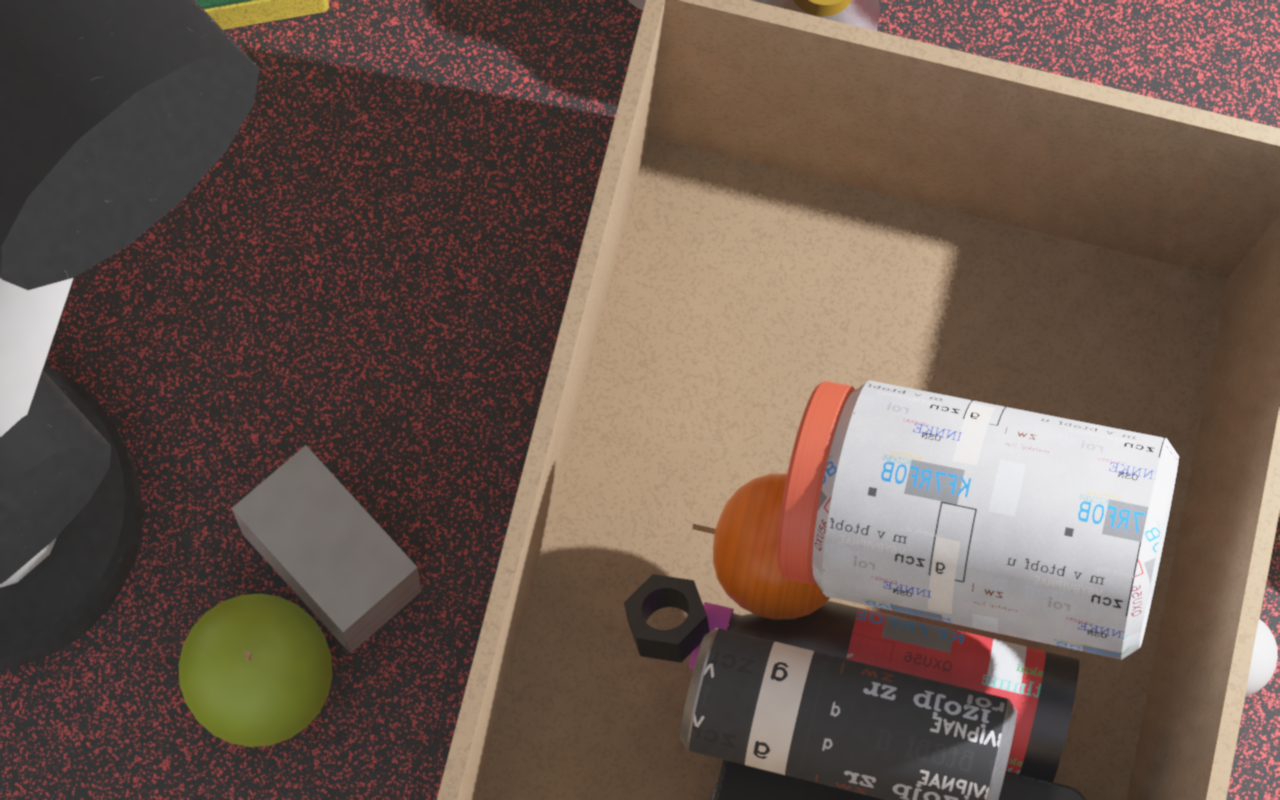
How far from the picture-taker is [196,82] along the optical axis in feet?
2.906

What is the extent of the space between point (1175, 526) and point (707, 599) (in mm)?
221

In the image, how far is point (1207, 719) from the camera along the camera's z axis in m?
1.128

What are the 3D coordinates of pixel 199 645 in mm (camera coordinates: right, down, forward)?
(-191, 107, 1209)

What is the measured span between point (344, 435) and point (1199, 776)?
423mm

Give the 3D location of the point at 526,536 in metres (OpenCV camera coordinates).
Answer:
(-0.046, 0.055, 1.118)

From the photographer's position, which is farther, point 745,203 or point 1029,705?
point 745,203

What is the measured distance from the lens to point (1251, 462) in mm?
1166

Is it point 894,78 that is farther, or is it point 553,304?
point 553,304

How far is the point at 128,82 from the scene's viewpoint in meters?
0.857

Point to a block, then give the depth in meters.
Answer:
(328, 549), 1.222 meters

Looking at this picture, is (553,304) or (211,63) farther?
(553,304)

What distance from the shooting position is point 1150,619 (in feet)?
4.206

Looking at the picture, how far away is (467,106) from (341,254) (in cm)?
9.5

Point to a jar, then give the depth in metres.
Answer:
(977, 515), 1.079 metres

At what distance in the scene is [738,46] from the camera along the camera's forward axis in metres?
1.203

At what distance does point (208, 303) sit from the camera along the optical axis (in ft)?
4.282

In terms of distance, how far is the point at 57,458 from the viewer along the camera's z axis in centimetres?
107.7

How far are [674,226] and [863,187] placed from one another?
9.2 cm
